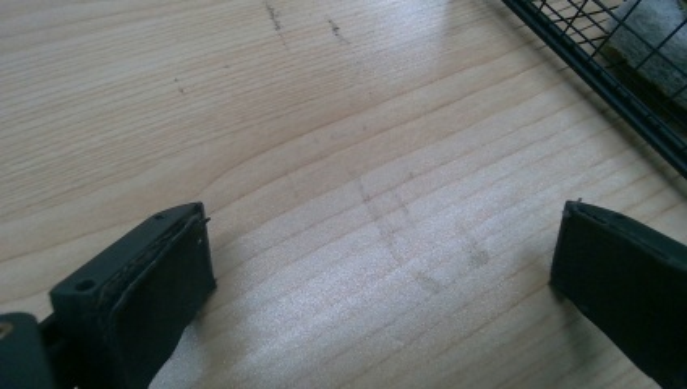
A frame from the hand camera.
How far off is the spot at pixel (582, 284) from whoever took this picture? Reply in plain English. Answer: The z-distance from the camera to the spot at pixel (582, 284) is 77 millimeters.
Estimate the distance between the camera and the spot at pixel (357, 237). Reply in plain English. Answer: The distance from the camera to the spot at pixel (357, 237) is 100 millimeters.
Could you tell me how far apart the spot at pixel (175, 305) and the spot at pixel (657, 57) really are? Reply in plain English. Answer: Going straight from the spot at pixel (175, 305) to the spot at pixel (657, 57) covers 152 millimeters.
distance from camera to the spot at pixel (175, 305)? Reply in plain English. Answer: In camera coordinates, the spot at pixel (175, 305) has a depth of 70 millimeters.
